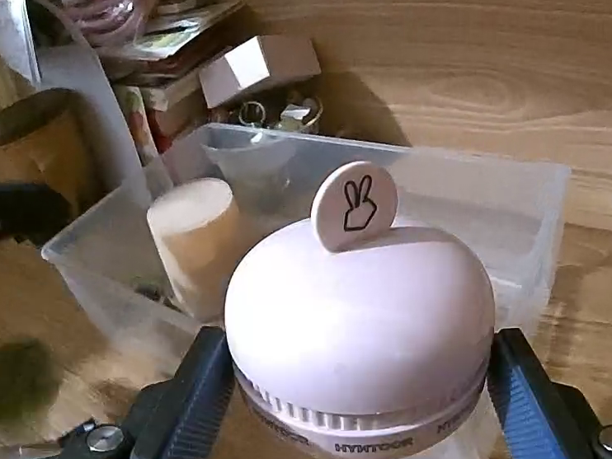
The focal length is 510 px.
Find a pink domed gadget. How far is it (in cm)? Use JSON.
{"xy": [358, 318], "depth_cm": 9.3}
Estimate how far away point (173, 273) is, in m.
0.28
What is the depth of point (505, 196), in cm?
27.4
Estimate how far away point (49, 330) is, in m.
0.31
